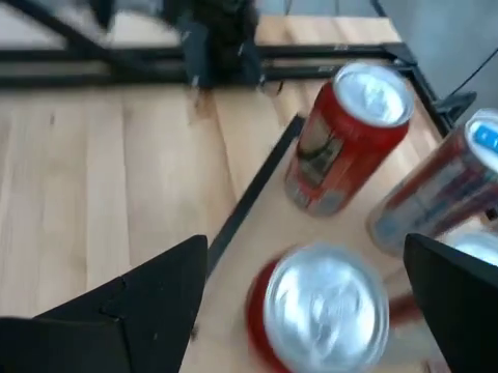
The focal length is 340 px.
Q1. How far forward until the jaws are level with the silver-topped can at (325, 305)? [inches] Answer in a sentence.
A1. Looking down the gripper's axis, the fingertips are behind the silver-topped can at (325, 305) by 0.7 inches.

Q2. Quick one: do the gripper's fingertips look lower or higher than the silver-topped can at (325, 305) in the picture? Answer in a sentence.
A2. In the picture, the gripper's fingertips appear higher than the silver-topped can at (325, 305).

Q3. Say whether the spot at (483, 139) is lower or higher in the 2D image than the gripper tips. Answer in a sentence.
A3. The spot at (483, 139) is higher in the 2D image.

